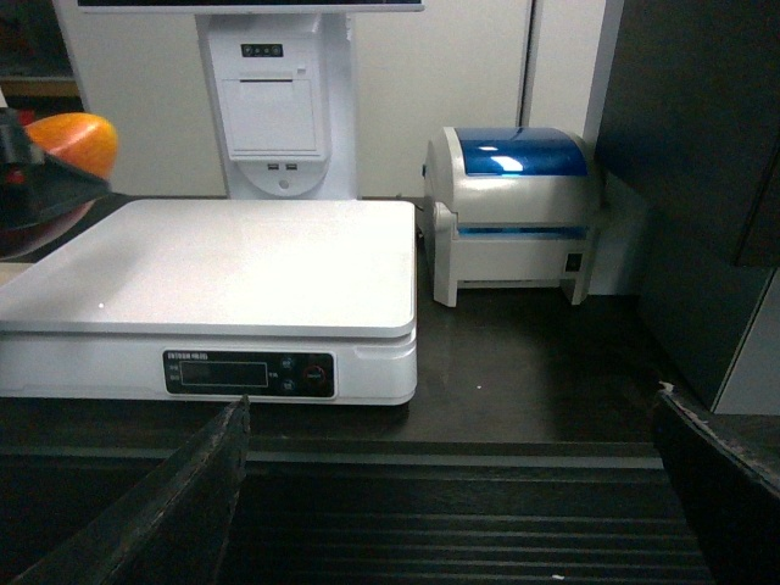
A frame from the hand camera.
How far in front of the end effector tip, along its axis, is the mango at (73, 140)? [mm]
around 247 millimeters
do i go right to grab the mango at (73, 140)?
no
